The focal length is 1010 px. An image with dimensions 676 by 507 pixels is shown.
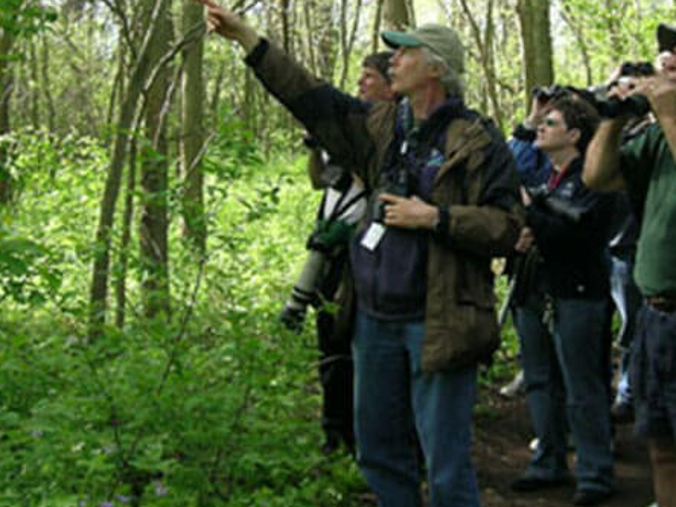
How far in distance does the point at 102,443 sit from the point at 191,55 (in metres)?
7.09

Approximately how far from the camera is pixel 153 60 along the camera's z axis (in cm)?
837

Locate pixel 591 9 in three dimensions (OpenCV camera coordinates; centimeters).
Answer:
(445, -428, 1746)

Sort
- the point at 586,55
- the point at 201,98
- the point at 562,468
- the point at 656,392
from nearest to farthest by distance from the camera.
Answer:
the point at 656,392 < the point at 562,468 < the point at 201,98 < the point at 586,55

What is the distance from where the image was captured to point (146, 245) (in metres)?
8.12

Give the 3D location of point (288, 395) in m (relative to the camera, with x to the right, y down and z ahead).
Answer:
(-0.21, 0.61, 4.41)

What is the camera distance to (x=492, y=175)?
151 inches

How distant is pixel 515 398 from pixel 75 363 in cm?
359

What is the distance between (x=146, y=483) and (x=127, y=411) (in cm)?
95

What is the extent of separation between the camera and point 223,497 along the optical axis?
13.2 feet

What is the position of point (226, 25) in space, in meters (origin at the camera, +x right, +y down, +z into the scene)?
(-0.40, -0.82, 3.69)

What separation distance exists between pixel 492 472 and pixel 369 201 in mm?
2374

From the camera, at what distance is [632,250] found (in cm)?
578

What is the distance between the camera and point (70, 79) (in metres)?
33.8

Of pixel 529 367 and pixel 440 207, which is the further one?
pixel 529 367

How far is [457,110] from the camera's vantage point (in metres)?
3.93

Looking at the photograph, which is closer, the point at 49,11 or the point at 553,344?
the point at 49,11

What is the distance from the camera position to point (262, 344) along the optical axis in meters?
4.28

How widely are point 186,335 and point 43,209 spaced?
20.3ft

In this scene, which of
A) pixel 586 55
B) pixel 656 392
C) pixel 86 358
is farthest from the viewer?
pixel 586 55

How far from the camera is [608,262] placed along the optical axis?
17.6 ft

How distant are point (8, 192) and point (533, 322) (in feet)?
12.9

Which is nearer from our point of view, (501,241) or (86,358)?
(501,241)
